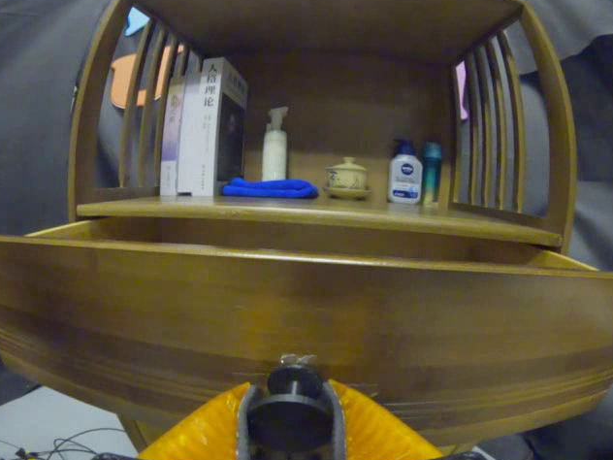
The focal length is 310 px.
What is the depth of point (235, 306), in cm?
13.8
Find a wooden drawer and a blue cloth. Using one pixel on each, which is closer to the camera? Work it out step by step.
Wooden drawer: pixel (145, 309), depth ≈ 14.1 cm
Blue cloth: pixel (279, 187), depth ≈ 45.9 cm
Compare the depths: 14.1 < 45.9
Closer: wooden drawer
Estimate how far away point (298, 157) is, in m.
0.584
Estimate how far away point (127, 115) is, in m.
0.344
